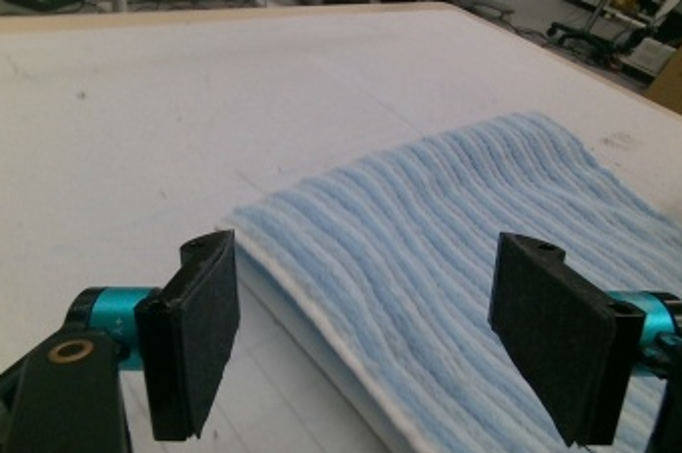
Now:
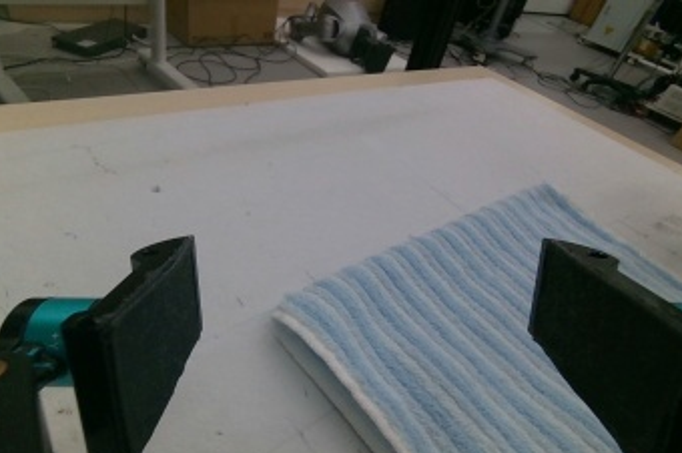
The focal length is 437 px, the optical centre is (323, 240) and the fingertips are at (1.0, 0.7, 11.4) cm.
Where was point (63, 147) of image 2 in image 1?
out of view
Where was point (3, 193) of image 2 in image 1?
out of view
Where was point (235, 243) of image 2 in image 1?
[164, 145]
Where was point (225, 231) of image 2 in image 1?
[153, 133]
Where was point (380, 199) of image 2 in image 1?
[326, 111]
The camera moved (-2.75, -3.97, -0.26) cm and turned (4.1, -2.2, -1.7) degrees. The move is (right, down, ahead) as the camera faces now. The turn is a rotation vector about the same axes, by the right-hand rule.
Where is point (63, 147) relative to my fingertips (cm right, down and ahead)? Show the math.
In image 1: out of view, so can't triangulate
Depth: about 28.3 cm
Right of the camera: about -17.0 cm
Down from the camera: about -6.1 cm
From the fingertips = (right, down, depth) - fingertips = (-17.0, -6.1, 28.3) - (1.0, 0.7, 11.4) = (-18.0, -6.8, 16.9) cm
Is that point where the fingertips would close? no
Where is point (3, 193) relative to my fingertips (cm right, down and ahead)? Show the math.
In image 1: out of view, so can't triangulate
Depth: about 24.1 cm
Right of the camera: about -17.9 cm
Down from the camera: about -2.6 cm
From the fingertips = (right, down, depth) - fingertips = (-17.9, -2.6, 24.1) - (1.0, 0.7, 11.4) = (-18.9, -3.3, 12.7) cm
Is that point where the fingertips would close? no
